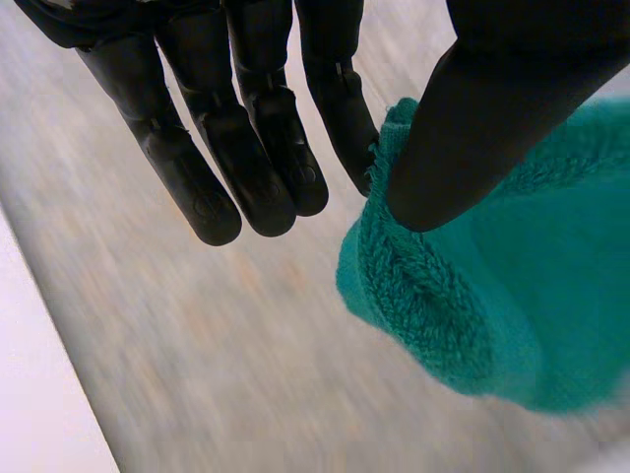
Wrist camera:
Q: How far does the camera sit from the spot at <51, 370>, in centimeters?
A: 48.5 centimeters
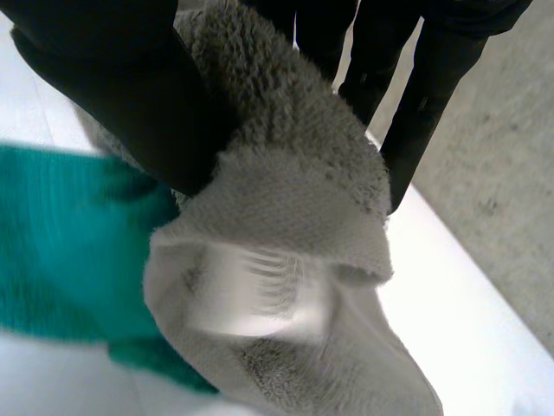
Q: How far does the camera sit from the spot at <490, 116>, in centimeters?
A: 51.6 centimeters
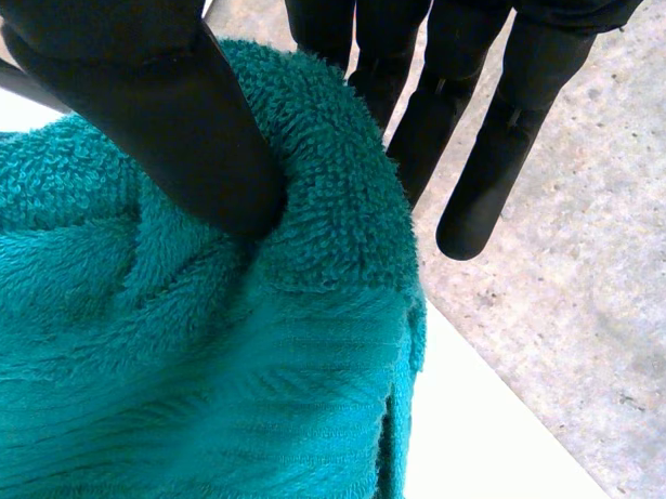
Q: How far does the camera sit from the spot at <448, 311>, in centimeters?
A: 65.3 centimeters
